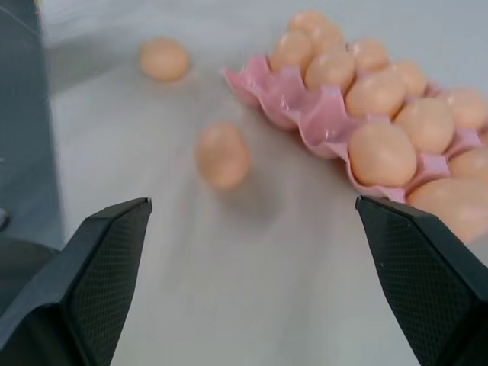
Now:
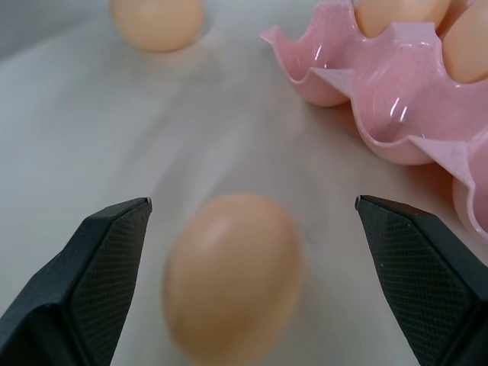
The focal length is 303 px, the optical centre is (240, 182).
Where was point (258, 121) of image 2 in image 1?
[219, 115]
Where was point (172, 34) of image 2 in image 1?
[172, 71]
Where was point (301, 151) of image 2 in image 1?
[241, 128]
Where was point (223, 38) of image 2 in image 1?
[200, 75]
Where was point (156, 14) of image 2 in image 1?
[164, 60]
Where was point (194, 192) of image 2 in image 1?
[186, 145]
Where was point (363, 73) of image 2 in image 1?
[270, 90]
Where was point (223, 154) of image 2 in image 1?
[201, 130]
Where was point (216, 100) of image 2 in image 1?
[197, 105]
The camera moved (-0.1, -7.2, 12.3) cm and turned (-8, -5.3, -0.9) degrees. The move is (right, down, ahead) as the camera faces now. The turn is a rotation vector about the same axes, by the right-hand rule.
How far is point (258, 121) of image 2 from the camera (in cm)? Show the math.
In image 1: (219, 115)
Lens distortion: small
Without the rotation = (219, 115) rotated by (8, 5.3, 0.9) degrees = (248, 69)
Disparity in y = 69 - 121 = -52 px
Pixels from centre = 69 - 182 = -113 px
Depth = (focal length * move down - pixels from centre * move ahead) / disparity = (303 * (-7.2) - (-113) * 12.3) / (-52) = (-2181.6 - (-1389.9)) / (-52) = -791.7 / (-52) = 15.2 cm
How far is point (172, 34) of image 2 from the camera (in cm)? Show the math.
In image 1: (172, 71)
Lens distortion: small
Without the rotation = (172, 71) rotated by (8, 5.3, 0.9) degrees = (200, 22)
Disparity in x = 200 - 172 = 28 px
Pixels from centre = 200 - 240 = -40 px
Depth = (focal length * move right - pixels from centre * move ahead) / disparity = (303 * (-0.1) - (-40) * 12.3) / 28 = (-30.3 - (-492)) / 28 = 461.7 / 28 = 16.5 cm
